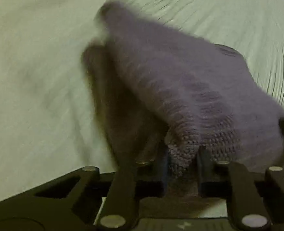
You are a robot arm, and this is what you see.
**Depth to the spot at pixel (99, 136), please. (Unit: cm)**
22.9cm.

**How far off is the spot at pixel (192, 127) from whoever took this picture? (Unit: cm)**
13.8cm.

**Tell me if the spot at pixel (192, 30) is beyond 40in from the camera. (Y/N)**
N.

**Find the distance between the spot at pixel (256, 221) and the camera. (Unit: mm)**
58mm.

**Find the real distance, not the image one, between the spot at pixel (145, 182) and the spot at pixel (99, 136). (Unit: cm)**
14.1cm.

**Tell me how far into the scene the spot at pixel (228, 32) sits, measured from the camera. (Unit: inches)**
20.0in.

